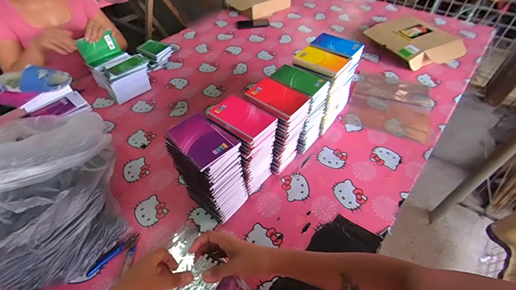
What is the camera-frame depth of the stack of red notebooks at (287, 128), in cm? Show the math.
Opposite edges: (264, 77), (293, 159)
Physical span parallel to the image plane: about 23.1 cm
Span in pixels = sqrt((293 - 264)^2 + (159 - 77)^2) = 87 px
Focal length: about 260 px
Depth = focal length * physical span / span in pixels = 260 * 23.1 / 87 = 69.0 cm
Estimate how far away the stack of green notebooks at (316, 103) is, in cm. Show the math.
Opposite edges: (284, 64), (313, 142)
Physical span parallel to the image plane: about 23.6 cm
Span in pixels = sqrt((313 - 284)^2 + (142 - 64)^2) = 83 px
Depth = focal length * physical span / span in pixels = 260 * 23.6 / 83 = 73.9 cm
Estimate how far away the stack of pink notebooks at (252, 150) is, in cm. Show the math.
Opposite edges: (229, 96), (271, 174)
Physical span parallel to the image plane: about 22.1 cm
Span in pixels = sqrt((271 - 229)^2 + (174 - 96)^2) = 89 px
Depth = focal length * physical span / span in pixels = 260 * 22.1 / 89 = 64.6 cm
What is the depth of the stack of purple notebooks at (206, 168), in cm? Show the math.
Opposite edges: (187, 118), (234, 213)
Physical span parallel to the image plane: about 24.3 cm
Span in pixels = sqrt((234 - 187)^2 + (213 - 118)^2) = 106 px
Depth = focal length * physical span / span in pixels = 260 * 24.3 / 106 = 59.6 cm
